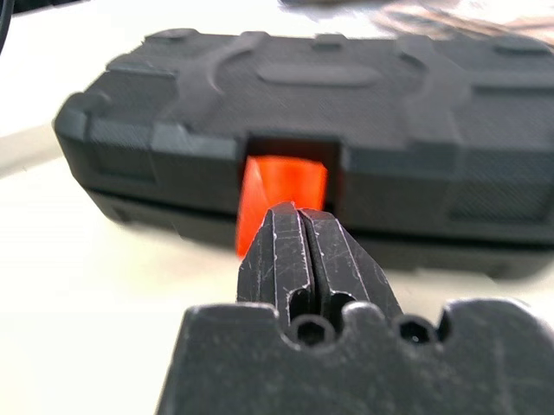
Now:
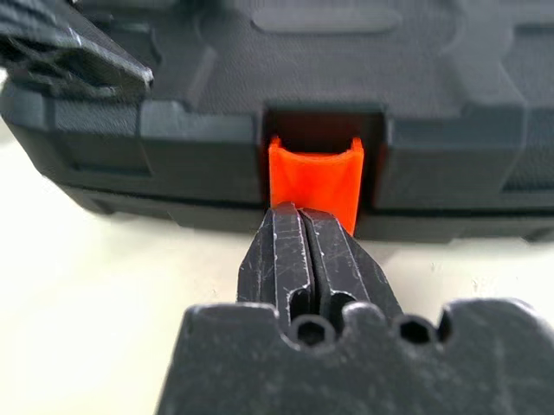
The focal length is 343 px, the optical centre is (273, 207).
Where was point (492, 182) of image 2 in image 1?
[437, 210]
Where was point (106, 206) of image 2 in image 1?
[123, 214]
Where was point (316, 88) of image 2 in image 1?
[292, 122]
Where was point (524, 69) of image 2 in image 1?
[470, 119]
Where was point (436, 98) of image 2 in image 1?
[388, 134]
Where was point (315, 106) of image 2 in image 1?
[288, 135]
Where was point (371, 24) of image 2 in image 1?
[354, 80]
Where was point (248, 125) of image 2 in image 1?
[233, 146]
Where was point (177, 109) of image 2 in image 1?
[180, 130]
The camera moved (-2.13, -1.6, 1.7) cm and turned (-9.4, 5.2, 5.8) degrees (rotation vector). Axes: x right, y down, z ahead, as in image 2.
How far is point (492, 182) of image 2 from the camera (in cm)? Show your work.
Match in image 1: (437, 210)
Lens distortion: small
Without the rotation = (437, 210) rotated by (9.4, -5.2, -5.8) degrees = (399, 140)
Shift in x = 399 - 492 = -93 px
Pixels from centre = 399 - 273 = 126 px
Depth = (focal length * move right - pixels from centre * move ahead) / shift = (343 * (-2.13) - 126 * 1.7) / (-93) = (-730.59 - 214.2) / (-93) = -944.79 / (-93) = 10.2 cm
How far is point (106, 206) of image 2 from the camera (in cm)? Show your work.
Match in image 1: (123, 214)
Lens distortion: small
Without the rotation = (123, 214) rotated by (9.4, -5.2, -5.8) degrees = (82, 174)
Shift in y = 174 - 206 = -32 px
Pixels from centre = 174 - 207 = -33 px
Depth = (focal length * move down - pixels from centre * move ahead) / shift = (343 * (-1.6) - (-33) * 1.7) / (-32) = (-548.8 - (-56.1)) / (-32) = -492.7 / (-32) = 15.4 cm
